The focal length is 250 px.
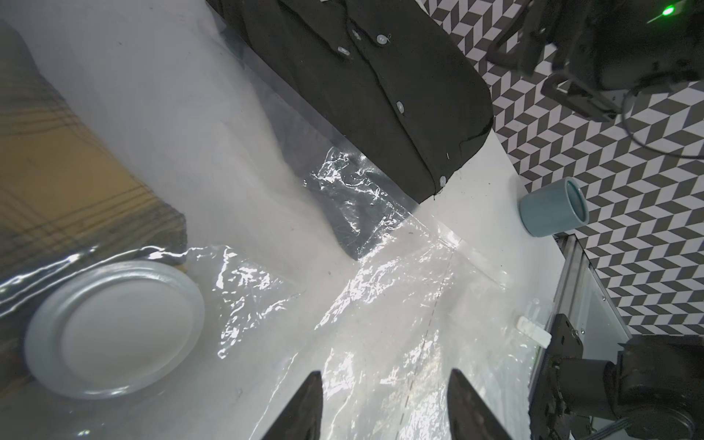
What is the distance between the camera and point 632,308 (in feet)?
1.69

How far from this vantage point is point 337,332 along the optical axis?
0.655 ft

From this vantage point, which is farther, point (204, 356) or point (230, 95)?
point (230, 95)

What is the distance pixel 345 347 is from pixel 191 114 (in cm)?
20.1

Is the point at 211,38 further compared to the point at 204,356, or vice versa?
the point at 211,38

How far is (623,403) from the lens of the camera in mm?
241

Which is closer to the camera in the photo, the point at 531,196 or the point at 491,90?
the point at 531,196

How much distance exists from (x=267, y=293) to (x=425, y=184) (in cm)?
18.4

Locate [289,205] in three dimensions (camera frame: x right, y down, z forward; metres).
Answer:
(-0.061, -0.017, 0.203)

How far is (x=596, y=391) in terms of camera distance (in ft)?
0.88

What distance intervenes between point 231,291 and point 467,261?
27.0cm

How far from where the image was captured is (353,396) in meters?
0.19

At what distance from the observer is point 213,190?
17.4 cm

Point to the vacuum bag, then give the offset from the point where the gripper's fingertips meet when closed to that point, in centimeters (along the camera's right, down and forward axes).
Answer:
(400,297), offset (3.7, 1.4, 14.8)

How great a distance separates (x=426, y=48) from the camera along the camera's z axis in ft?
1.01

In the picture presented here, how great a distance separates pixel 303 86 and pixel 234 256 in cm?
13.8

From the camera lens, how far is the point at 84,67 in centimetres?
14.7

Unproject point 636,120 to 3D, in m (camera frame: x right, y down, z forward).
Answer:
(0.426, -0.158, 0.382)
